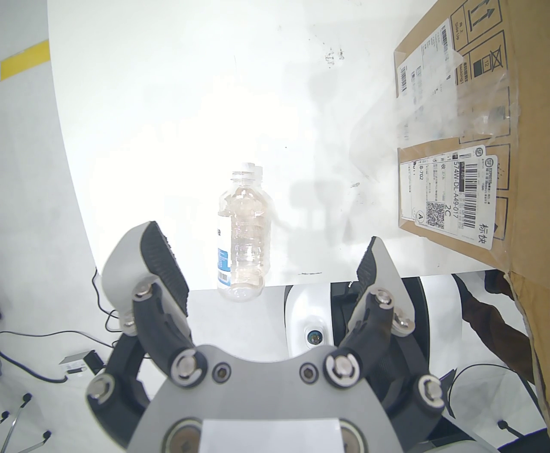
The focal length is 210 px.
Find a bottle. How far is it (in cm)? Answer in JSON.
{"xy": [243, 206], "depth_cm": 26.4}
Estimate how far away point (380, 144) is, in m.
0.274
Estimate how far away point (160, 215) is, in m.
0.317
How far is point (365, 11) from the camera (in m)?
0.240
